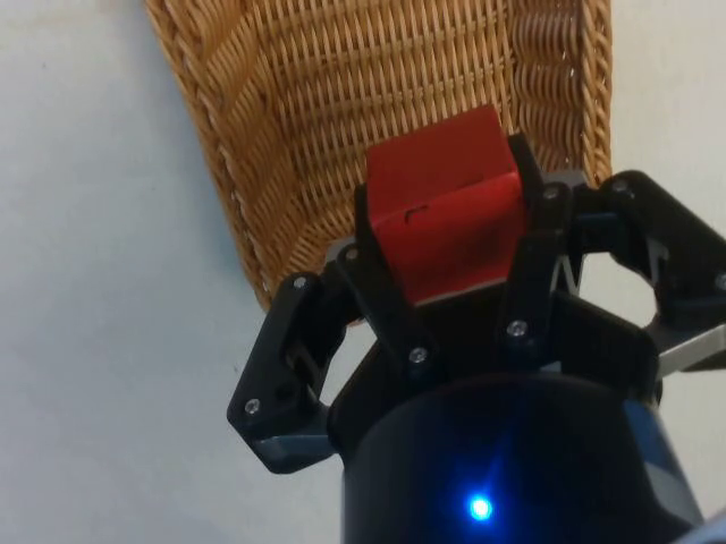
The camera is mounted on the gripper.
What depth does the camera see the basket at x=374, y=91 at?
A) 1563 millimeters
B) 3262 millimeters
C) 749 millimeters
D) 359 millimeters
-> D
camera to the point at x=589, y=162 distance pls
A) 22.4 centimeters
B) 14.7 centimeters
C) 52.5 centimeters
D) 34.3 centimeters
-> D
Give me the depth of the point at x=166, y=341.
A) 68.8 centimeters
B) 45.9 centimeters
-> B
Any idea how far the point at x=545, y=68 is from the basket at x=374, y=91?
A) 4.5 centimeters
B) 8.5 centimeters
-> B
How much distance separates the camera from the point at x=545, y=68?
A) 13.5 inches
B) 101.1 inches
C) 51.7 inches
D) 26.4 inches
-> A
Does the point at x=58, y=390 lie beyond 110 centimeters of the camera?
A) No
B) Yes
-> A
